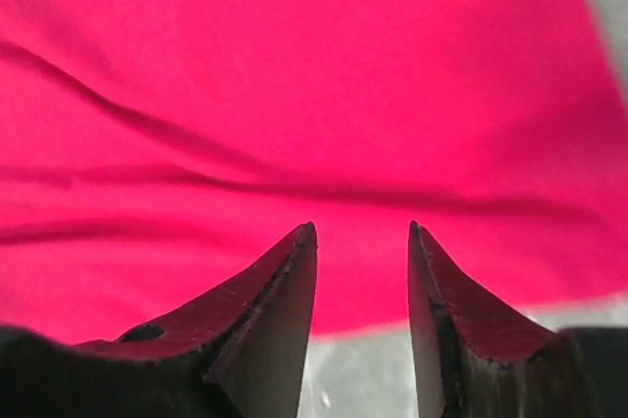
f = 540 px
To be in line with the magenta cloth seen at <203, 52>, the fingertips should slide 7 cm to the left.
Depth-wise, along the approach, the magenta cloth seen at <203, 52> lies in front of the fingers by 10 cm.
